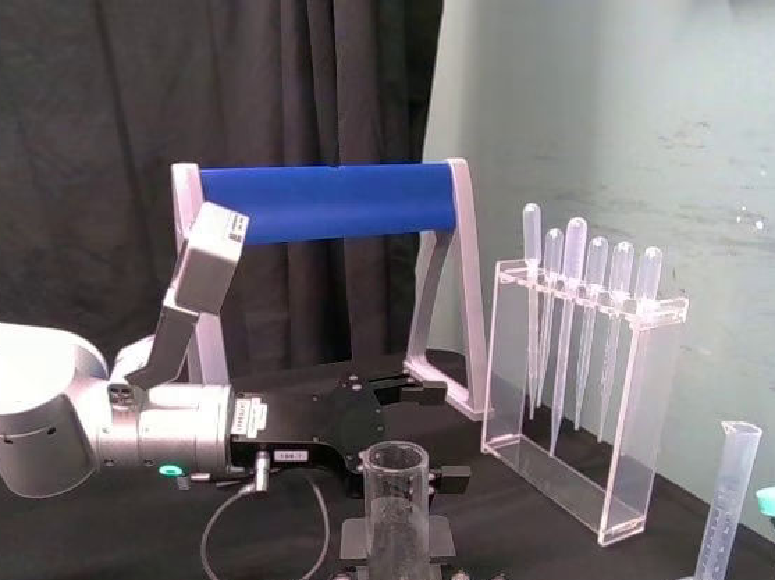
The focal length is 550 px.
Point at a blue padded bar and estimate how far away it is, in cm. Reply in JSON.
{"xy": [349, 200], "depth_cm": 53.7}
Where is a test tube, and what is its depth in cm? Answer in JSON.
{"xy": [387, 555], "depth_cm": 14.6}
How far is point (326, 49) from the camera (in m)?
0.899
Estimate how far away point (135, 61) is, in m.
1.021
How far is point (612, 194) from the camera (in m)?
0.863
